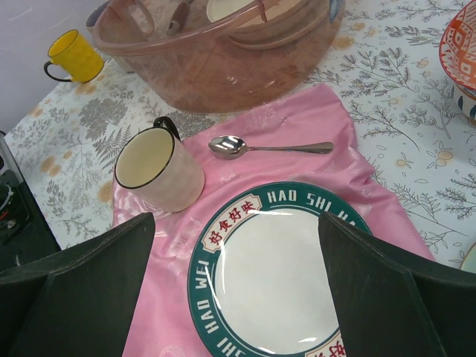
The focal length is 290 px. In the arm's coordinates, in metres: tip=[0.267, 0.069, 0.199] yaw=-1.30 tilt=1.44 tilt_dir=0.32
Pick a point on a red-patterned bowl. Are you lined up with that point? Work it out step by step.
Red-patterned bowl: pixel (458, 41)
Where the gripper would land if lowered straight down: (301, 289)
Gap right in the image: about 0.183 m
Gap up in the image: about 0.187 m
Image right, in the arm's axes = (cos(yaw), sin(yaw)) = (cos(-1.30), sin(-1.30)) = (0.267, -0.964)
Image up, in the arm's axes = (-sin(yaw), cos(yaw)) = (0.964, 0.267)
Move = gap right * image right + gap up * image up = 0.183 * (0.267, -0.964) + 0.187 * (0.964, 0.267) = (0.229, -0.126) m
New position = tip + move = (0.267, 0.069) + (0.229, -0.126) = (0.496, -0.057) m
Length of the move = sqrt(0.229^2 + (-0.126)^2) = 0.261 m
Lined up (within 0.02 m)? 0.261 >= 0.02, so no
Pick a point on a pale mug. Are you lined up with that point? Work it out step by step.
Pale mug: pixel (154, 167)
Where the gripper would land if lowered straight down: (301, 289)
Gap right in the image: about -0.156 m
Gap up in the image: about 0.146 m
Image right, in the arm's axes = (cos(yaw), sin(yaw)) = (cos(-1.30), sin(-1.30)) = (0.267, -0.964)
Image up, in the arm's axes = (-sin(yaw), cos(yaw)) = (0.964, 0.267)
Move = gap right * image right + gap up * image up = -0.156 * (0.267, -0.964) + 0.146 * (0.964, 0.267) = (0.099, 0.189) m
New position = tip + move = (0.267, 0.069) + (0.099, 0.189) = (0.366, 0.258) m
Length of the move = sqrt(0.099^2 + 0.189^2) = 0.213 m
Lined up (within 0.02 m)? 0.213 >= 0.02, so no
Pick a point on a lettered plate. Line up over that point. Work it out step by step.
Lettered plate: pixel (260, 297)
Where the gripper would land if lowered straight down: (301, 289)
Gap right in the image: about -0.043 m
Gap up in the image: about -0.005 m
Image right, in the arm's axes = (cos(yaw), sin(yaw)) = (cos(-1.30), sin(-1.30)) = (0.267, -0.964)
Image up, in the arm's axes = (-sin(yaw), cos(yaw)) = (0.964, 0.267)
Move = gap right * image right + gap up * image up = -0.043 * (0.267, -0.964) + (-0.005) * (0.964, 0.267) = (-0.016, 0.040) m
New position = tip + move = (0.267, 0.069) + (-0.016, 0.040) = (0.251, 0.109) m
Length of the move = sqrt((-0.016)^2 + 0.040^2) = 0.043 m
Lined up already (within 0.02 m)? 0.043 >= 0.02, so no
